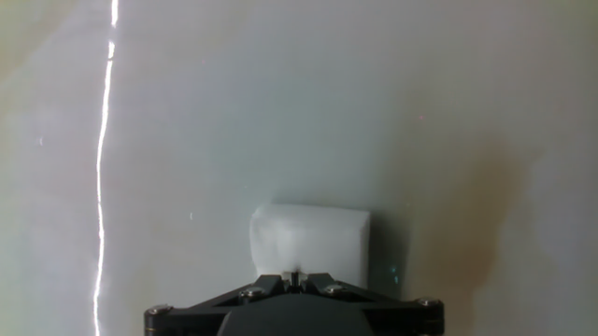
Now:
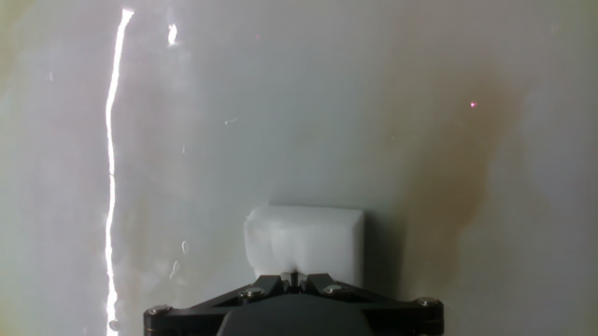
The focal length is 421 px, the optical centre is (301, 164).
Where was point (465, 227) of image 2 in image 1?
[477, 291]
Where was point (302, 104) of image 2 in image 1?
[316, 174]
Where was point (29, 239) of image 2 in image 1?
[15, 312]
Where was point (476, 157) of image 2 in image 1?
[486, 226]
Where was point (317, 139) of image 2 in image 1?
[331, 208]
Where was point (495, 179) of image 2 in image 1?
[503, 246]
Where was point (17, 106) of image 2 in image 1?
[2, 172]
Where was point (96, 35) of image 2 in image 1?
[95, 102]
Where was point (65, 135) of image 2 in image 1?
[59, 203]
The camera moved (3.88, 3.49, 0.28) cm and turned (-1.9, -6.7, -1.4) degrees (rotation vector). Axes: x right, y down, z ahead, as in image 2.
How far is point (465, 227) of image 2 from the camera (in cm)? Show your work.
Match in image 1: (477, 291)
Lens distortion: small
With the camera's turn undone = (477, 291) rotated by (1.9, 6.7, 1.4) degrees = (533, 288)
Disparity in x = 533 - 465 = 68 px
Pixels from centre = 533 - 301 = 232 px
Depth = (focal length * move right - pixels from centre * move ahead) / disparity = (421 * 3.88 - 232 * 0.28) / 68 = (1633.48 - 64.96) / 68 = 1568.52 / 68 = 23.1 cm
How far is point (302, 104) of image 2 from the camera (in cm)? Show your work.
Match in image 1: (316, 174)
Lens distortion: small
With the camera's turn undone = (316, 174) rotated by (1.9, 6.7, 1.4) degrees = (366, 161)
Disparity in x = 366 - 302 = 64 px
Pixels from centre = 366 - 301 = 65 px
Depth = (focal length * move right - pixels from centre * move ahead) / disparity = (421 * 3.88 - 65 * 0.28) / 64 = (1633.48 - 18.2) / 64 = 1615.28 / 64 = 25.2 cm
